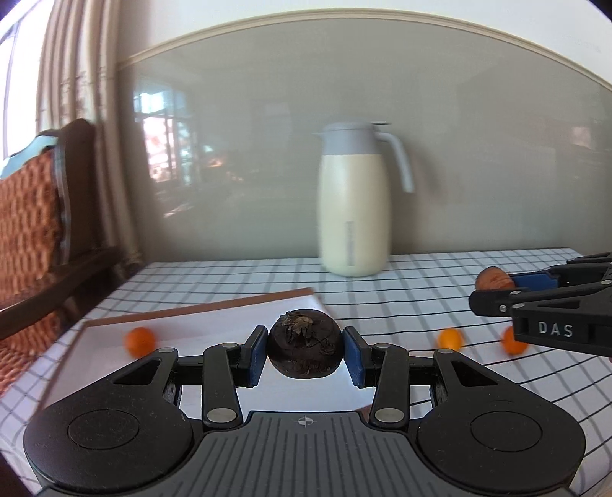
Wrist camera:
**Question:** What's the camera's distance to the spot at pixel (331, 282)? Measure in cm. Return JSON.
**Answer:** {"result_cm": 50.9}

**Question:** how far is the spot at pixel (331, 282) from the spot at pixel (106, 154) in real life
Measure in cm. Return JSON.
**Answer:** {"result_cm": 62.8}

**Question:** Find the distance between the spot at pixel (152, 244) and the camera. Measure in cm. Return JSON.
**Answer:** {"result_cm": 68.7}

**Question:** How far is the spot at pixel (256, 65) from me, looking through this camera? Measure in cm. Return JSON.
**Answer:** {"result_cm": 51.7}

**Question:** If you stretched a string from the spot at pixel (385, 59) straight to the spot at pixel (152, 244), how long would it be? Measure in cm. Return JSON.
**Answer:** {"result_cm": 72.9}

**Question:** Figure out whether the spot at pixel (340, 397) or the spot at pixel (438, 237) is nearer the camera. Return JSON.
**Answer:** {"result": "spot at pixel (340, 397)"}

